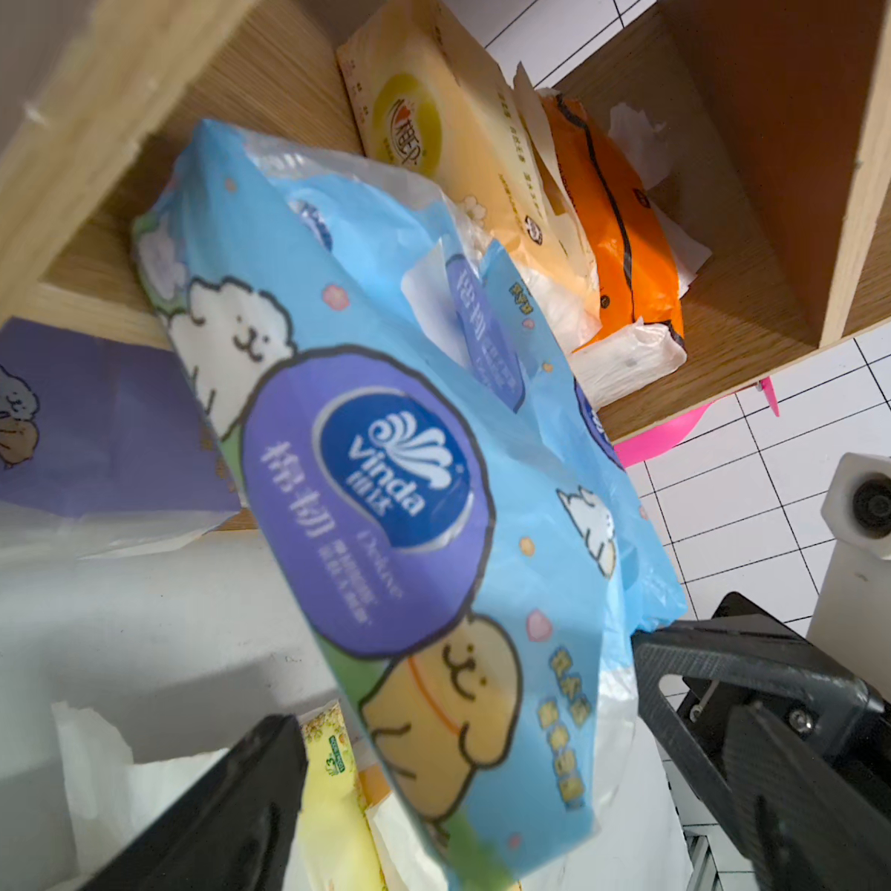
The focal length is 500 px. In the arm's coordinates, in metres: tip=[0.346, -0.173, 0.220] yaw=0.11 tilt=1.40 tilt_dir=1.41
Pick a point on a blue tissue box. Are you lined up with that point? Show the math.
Blue tissue box: pixel (405, 503)
Spot straight below the gripper: (21, 844)
Gap right in the picture ≈ -0.041 m (as if seen from straight overhead; perspective puts the point's pixel right of the landing spot)
Gap up in the picture ≈ 0.021 m
Picture right, in the arm's axes = (cos(yaw), sin(yaw)) = (cos(0.11), sin(0.11)) = (0.994, 0.110)
Picture up, in the arm's axes = (-sin(yaw), cos(yaw)) = (-0.110, 0.994)
Move = gap right × picture right + gap up × picture up = -0.041 × (0.994, 0.110) + 0.021 × (-0.110, 0.994) = (-0.043, 0.016) m
New position = tip + move = (0.346, -0.173) + (-0.043, 0.016) = (0.303, -0.157) m
Distance to move = √((-0.043)² + 0.016²) = 0.046 m
Lined up (within 0.02 m)? 0.046 ≥ 0.02, so no
